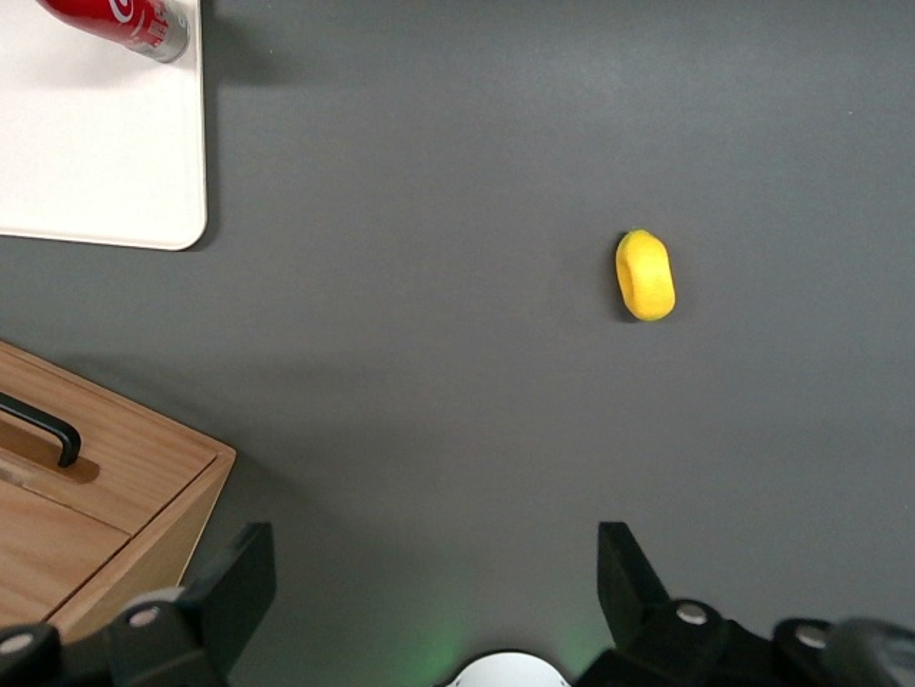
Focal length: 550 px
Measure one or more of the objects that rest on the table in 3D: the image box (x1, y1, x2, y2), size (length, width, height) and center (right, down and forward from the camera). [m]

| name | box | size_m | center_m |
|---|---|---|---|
| yellow toy | [616, 229, 675, 321] | [0.081, 0.045, 0.047] | [0.170, -0.065, 0.512] |

